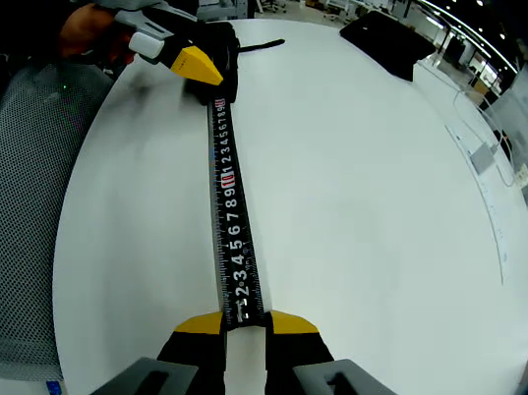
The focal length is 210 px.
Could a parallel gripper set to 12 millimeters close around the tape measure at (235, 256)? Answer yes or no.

no

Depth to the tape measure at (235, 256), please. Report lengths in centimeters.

12.2

